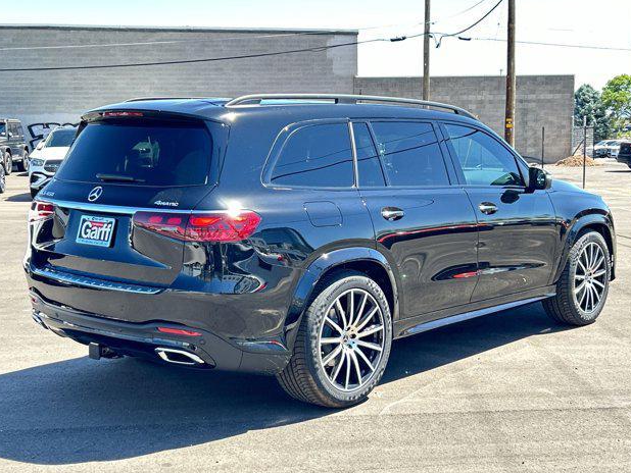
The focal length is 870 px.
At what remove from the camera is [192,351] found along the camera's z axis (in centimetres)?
460

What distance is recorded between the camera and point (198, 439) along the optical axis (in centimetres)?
469

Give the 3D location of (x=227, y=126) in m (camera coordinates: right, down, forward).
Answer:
(-0.49, -0.61, 4.83)

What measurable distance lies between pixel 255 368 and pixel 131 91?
43446 millimetres

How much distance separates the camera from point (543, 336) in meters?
7.09

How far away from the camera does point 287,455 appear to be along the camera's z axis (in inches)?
175

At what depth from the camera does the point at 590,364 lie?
6.21 m

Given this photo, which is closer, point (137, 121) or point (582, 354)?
point (137, 121)

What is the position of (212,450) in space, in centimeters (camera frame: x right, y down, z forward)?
(-54, 112, 454)

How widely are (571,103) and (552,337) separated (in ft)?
137

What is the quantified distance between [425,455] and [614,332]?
336cm

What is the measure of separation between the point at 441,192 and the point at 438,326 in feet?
3.04

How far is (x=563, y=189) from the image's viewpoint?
7.21 m

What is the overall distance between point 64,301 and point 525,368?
125 inches

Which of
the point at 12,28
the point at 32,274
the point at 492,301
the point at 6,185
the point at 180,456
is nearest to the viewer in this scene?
the point at 180,456

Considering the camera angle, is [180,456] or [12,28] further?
[12,28]

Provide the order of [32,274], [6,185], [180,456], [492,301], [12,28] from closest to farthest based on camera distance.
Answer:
[180,456]
[32,274]
[492,301]
[6,185]
[12,28]

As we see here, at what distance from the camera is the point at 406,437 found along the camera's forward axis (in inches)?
185

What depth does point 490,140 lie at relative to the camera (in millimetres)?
6692

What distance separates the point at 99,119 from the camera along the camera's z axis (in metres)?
5.30

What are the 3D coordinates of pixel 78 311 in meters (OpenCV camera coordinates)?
(-1.35, 0.43, 4.95)

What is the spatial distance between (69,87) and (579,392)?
44.0 m

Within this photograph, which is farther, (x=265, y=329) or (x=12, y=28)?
(x=12, y=28)
